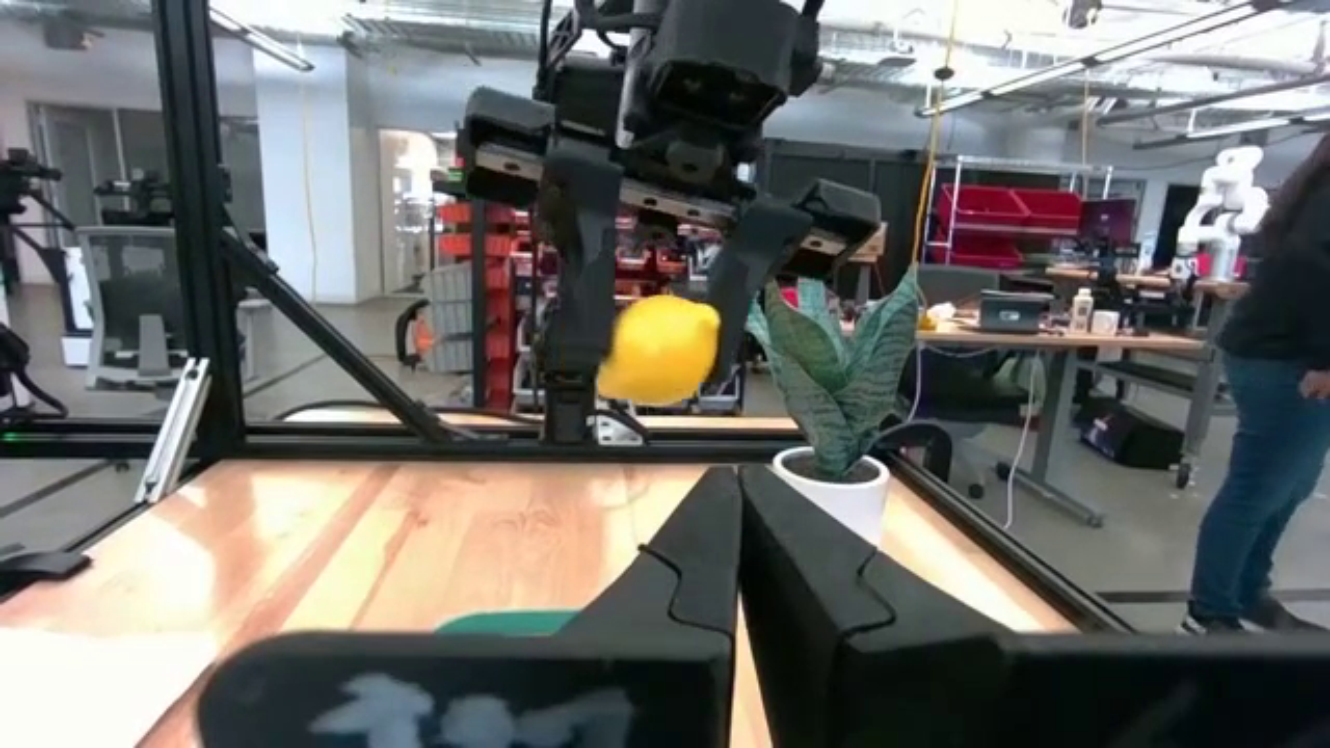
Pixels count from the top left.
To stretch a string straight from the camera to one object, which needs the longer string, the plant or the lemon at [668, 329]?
The plant.
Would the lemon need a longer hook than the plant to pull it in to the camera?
No.
